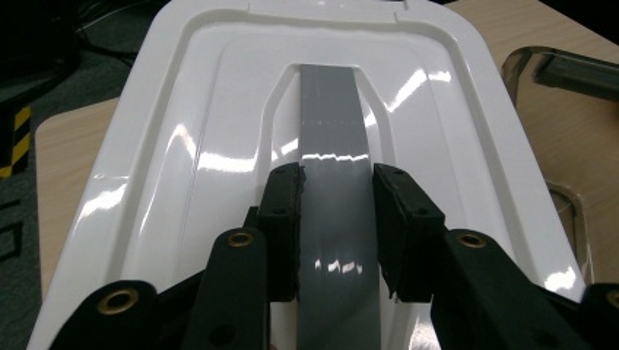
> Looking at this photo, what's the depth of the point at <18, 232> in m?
0.939
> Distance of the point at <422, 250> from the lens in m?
0.076
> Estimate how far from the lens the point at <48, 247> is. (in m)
0.285
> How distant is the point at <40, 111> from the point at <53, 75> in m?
0.218
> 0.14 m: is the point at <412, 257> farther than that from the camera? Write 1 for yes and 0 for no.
0
